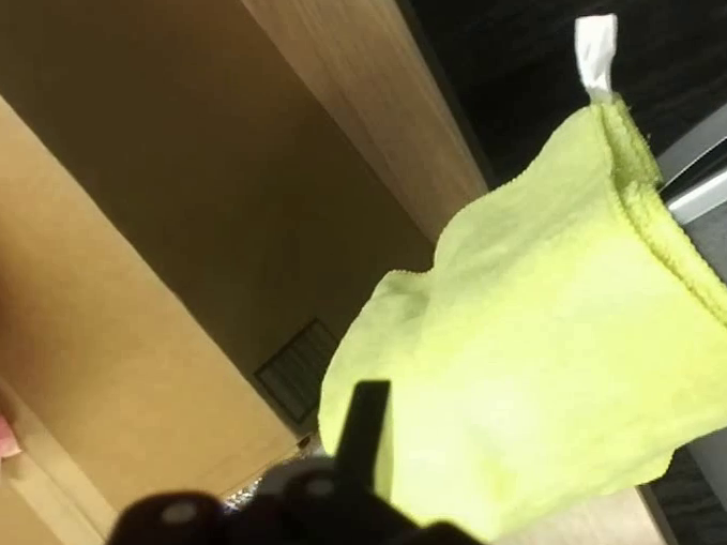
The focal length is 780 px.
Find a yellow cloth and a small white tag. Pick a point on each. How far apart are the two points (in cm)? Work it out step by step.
Yellow cloth: at (541, 341), depth ~ 24.8 cm
Small white tag: at (594, 50), depth ~ 32.0 cm
Difference in the image plane ~ 11.9 cm
Depth difference = 32.0 - 24.8 = 7.2 cm
Straight-line distance = sqrt(difference in the image plane**2 + depth difference**2) = sqrt(11.9**2 + 7.2**2) = 13.9 cm
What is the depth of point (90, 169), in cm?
40.5
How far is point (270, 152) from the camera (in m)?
0.535
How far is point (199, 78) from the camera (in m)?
0.518
